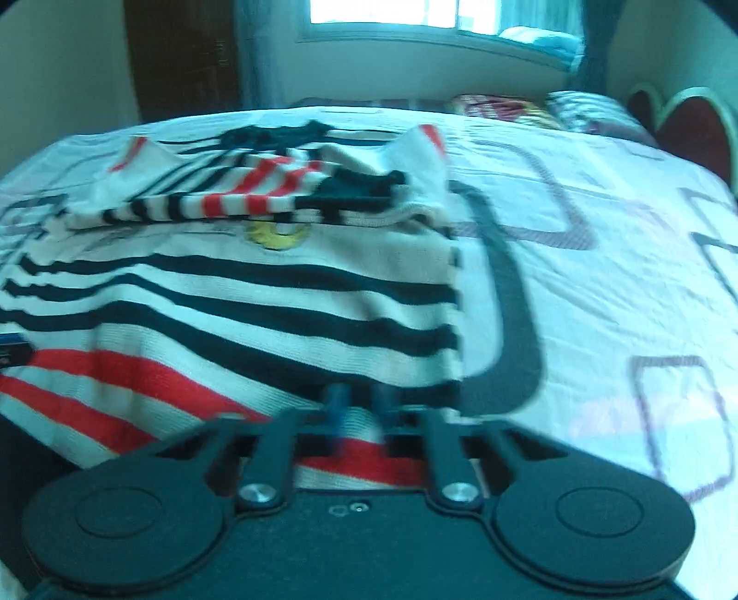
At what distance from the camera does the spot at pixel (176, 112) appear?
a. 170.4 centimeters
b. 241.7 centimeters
a
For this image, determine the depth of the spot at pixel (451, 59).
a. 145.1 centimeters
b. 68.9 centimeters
a
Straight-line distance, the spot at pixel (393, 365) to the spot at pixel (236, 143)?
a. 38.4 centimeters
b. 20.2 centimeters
a
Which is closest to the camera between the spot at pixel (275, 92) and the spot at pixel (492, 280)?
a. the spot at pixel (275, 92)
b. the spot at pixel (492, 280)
b
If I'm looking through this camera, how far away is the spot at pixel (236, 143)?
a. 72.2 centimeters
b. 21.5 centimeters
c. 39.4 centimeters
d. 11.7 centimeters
c
